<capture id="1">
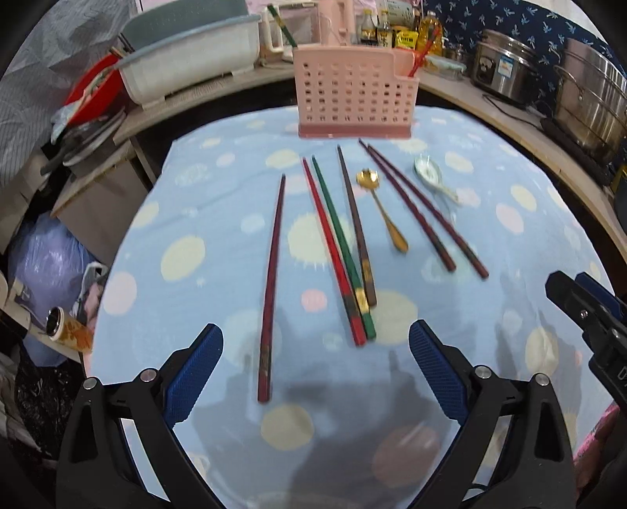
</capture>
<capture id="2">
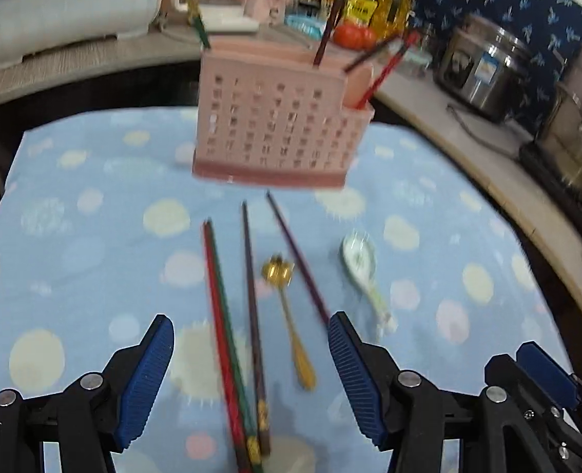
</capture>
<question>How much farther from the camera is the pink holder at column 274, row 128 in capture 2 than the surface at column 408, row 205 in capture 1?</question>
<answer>64 millimetres</answer>
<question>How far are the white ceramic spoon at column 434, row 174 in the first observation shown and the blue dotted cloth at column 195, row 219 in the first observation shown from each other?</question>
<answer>Around 295 millimetres</answer>
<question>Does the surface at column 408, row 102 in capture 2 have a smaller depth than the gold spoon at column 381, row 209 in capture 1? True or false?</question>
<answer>False</answer>
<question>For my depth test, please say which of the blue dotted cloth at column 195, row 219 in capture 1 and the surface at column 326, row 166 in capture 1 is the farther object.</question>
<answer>The surface at column 326, row 166 in capture 1</answer>
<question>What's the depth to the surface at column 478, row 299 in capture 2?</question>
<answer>Around 322 millimetres</answer>
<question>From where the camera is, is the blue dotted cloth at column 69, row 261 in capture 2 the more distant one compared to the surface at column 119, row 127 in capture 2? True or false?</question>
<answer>False</answer>
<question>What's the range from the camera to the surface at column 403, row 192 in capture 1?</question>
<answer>Around 251 millimetres</answer>
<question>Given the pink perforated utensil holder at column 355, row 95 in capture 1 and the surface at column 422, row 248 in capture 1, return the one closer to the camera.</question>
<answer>The surface at column 422, row 248 in capture 1</answer>
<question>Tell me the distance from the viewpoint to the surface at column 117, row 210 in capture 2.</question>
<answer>Around 281 millimetres</answer>
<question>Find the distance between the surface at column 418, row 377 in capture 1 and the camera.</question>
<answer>Around 143 millimetres</answer>
